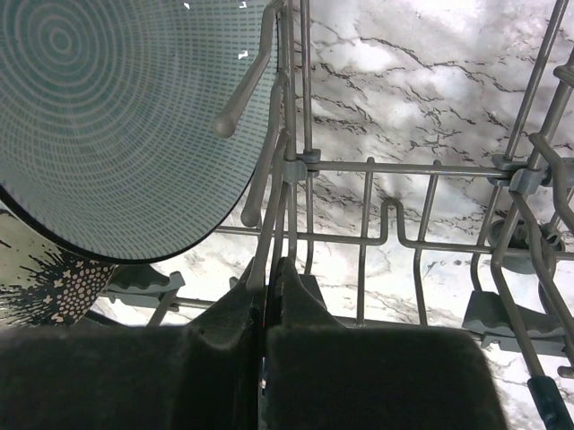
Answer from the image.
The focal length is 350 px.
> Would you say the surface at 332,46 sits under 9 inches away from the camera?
Yes
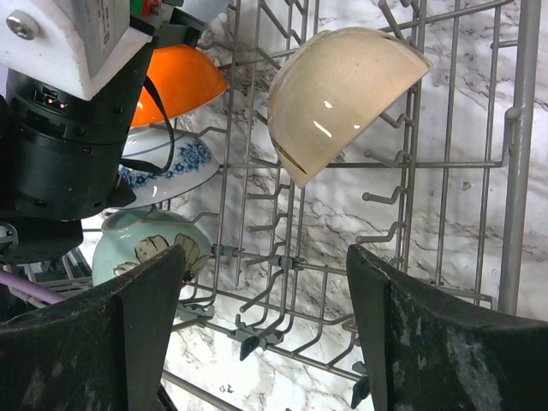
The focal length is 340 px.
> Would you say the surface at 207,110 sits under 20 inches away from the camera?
Yes
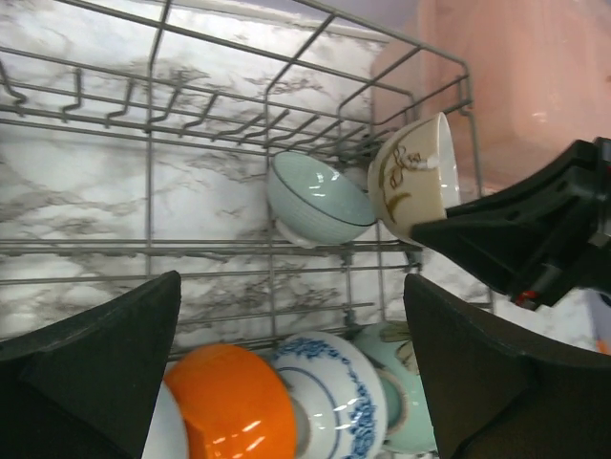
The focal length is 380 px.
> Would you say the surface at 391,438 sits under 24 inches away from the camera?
Yes
